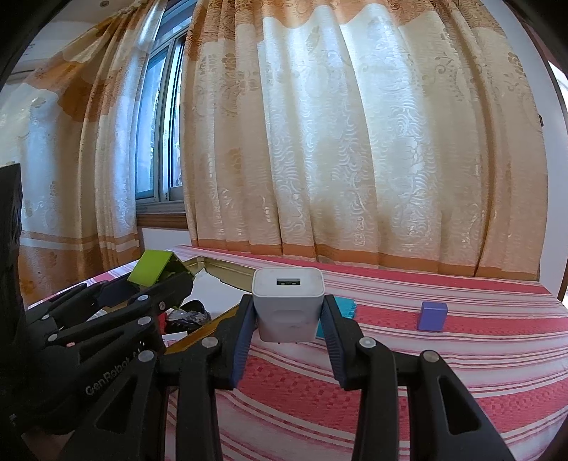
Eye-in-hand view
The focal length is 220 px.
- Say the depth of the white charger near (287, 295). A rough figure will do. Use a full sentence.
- Measured from the camera, the white charger near (287, 295) is 11 cm away.
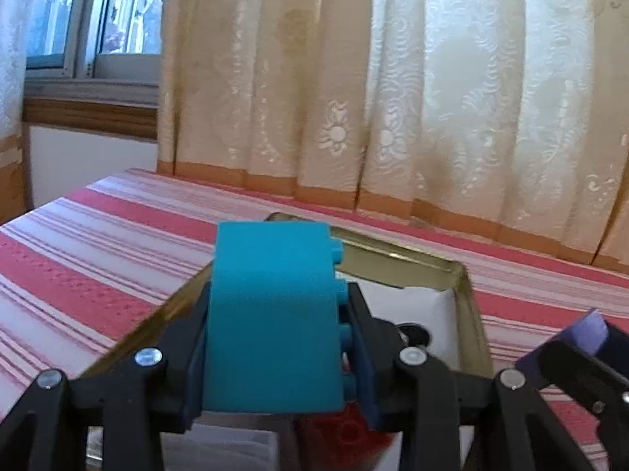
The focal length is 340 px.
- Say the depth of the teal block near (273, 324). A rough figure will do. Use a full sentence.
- Measured from the camera, the teal block near (273, 324) is 9 cm away.
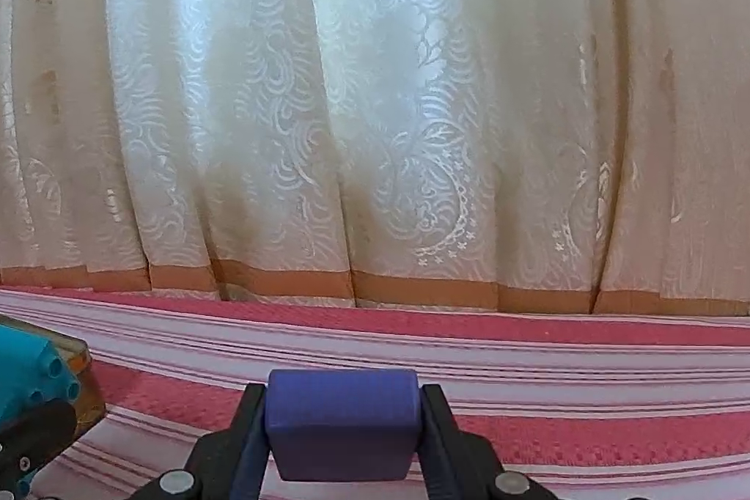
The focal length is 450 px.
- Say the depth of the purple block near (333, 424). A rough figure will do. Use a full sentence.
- Measured from the camera, the purple block near (333, 424) is 10 cm away.
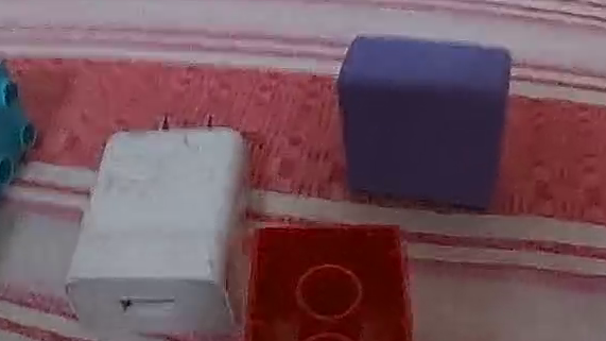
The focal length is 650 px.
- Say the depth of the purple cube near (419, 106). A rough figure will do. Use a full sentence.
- Measured from the camera, the purple cube near (419, 106) is 15 cm away.
